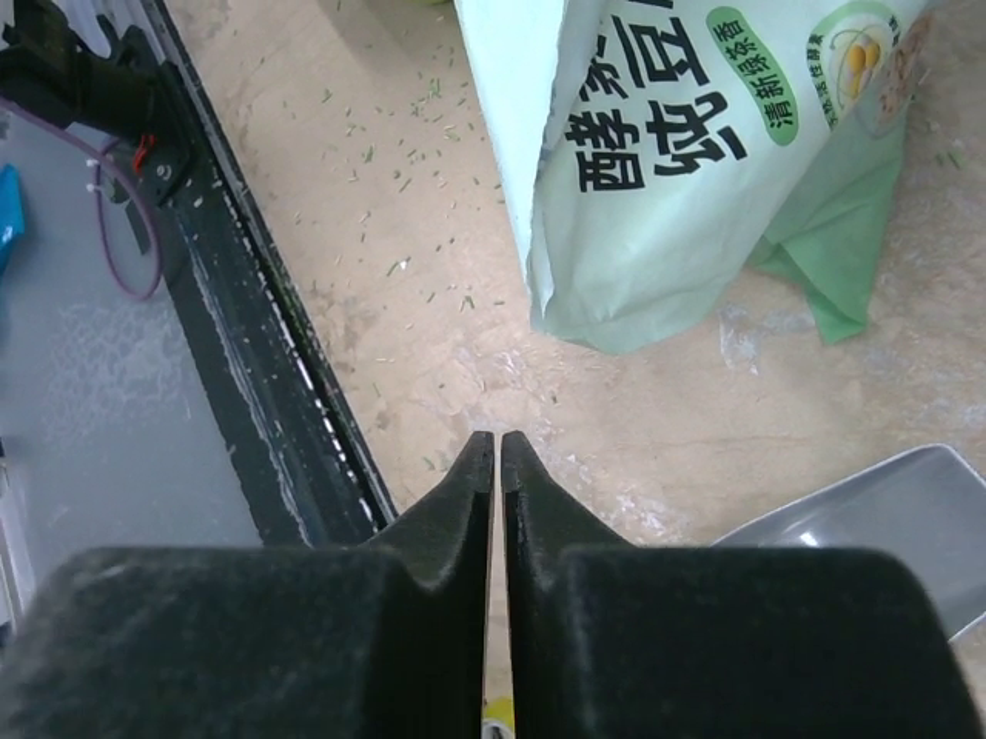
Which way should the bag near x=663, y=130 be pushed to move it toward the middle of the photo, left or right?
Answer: Left.
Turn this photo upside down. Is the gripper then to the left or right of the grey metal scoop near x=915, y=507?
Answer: Right.
